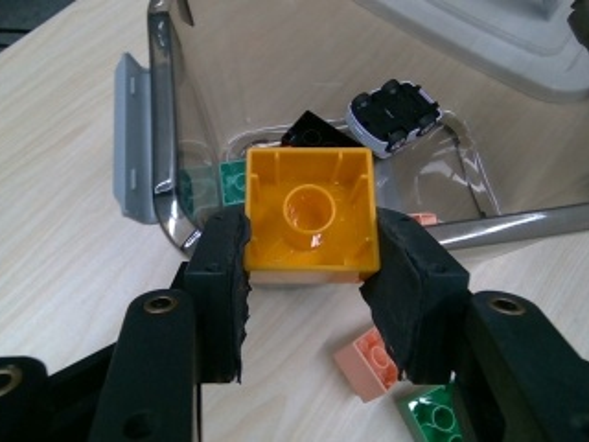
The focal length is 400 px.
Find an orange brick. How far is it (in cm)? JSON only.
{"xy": [308, 214], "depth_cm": 12.1}
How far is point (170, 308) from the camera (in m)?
0.070
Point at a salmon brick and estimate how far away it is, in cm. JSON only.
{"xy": [367, 360], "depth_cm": 22.8}
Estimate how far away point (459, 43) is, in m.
0.340
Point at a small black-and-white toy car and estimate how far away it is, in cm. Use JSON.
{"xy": [392, 115], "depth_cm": 26.7}
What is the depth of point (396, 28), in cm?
35.6
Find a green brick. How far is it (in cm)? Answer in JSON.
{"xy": [435, 417], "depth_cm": 22.5}
